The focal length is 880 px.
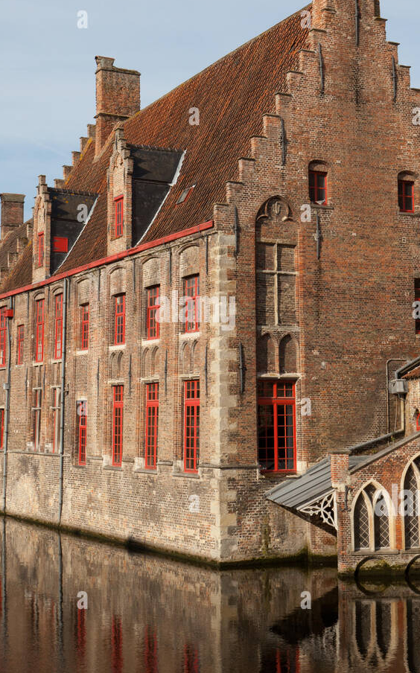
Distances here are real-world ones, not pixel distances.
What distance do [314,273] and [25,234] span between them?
18.6 metres

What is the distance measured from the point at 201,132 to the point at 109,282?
193 inches

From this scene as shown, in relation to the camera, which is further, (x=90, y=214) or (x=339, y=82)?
(x=90, y=214)

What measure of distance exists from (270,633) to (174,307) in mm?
9678

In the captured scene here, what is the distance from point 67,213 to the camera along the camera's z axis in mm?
29716

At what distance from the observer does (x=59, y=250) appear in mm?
29387

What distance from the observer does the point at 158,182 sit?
24.2m

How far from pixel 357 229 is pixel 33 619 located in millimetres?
11846

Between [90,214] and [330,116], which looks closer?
[330,116]

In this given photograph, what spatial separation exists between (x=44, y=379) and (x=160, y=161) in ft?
28.2

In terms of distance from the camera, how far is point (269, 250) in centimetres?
2011

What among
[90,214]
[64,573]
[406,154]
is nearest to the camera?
[64,573]

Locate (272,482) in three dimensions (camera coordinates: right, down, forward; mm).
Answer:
(1364, 3212, 19322)

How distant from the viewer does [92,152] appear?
3544 centimetres

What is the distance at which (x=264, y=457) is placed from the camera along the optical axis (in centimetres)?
1958

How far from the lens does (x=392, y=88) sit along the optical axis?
71.9 ft

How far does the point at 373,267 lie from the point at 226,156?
14.7ft

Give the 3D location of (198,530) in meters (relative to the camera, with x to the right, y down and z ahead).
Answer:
(-0.25, 4.23, 19.16)

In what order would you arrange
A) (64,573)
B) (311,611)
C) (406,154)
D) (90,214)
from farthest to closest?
(90,214), (406,154), (64,573), (311,611)

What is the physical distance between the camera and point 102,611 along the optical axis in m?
14.5

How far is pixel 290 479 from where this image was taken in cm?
1935

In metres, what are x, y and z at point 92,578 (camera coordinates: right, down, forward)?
(-2.35, 4.86, 17.57)
